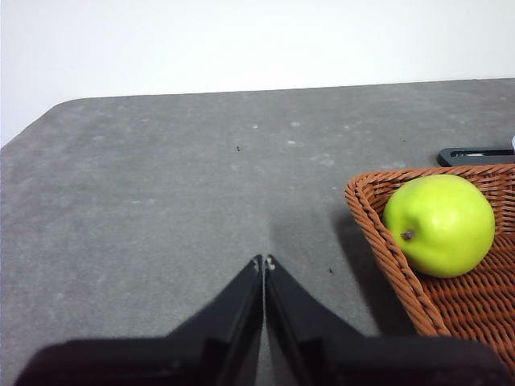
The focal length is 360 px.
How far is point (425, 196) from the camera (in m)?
0.252
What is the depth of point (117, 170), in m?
0.471
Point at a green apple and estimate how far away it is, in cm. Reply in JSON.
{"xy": [439, 224], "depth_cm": 24.0}
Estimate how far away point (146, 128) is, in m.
0.598
